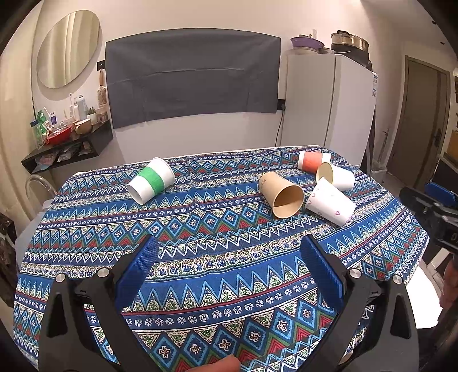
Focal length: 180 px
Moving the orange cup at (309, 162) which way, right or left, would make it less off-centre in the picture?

left

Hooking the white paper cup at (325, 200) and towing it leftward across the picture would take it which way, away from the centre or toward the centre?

toward the centre

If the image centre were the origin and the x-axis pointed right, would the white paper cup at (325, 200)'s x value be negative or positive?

positive

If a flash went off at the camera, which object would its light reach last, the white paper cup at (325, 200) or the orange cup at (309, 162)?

the orange cup

